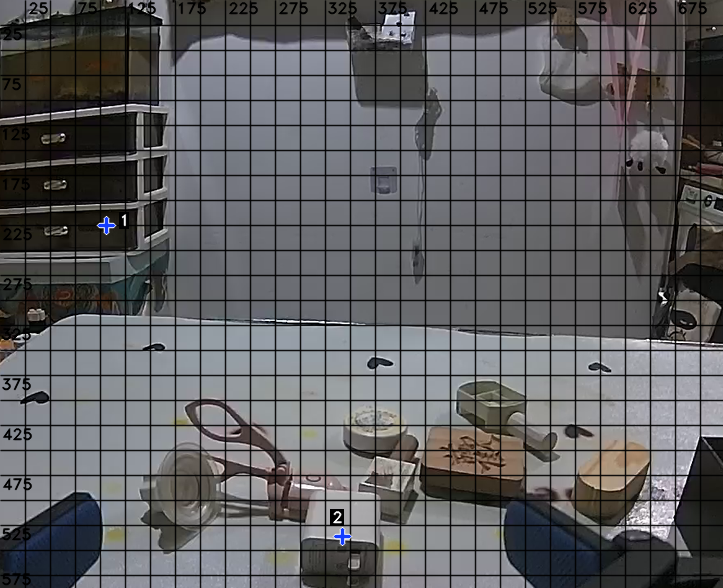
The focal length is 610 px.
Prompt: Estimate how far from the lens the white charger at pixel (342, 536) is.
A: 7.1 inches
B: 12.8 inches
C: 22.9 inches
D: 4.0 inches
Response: B: 12.8 inches

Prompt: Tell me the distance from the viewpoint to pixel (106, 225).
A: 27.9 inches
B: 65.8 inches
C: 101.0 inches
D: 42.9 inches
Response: D: 42.9 inches

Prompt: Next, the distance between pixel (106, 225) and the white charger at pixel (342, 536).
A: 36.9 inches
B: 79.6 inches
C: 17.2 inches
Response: A: 36.9 inches

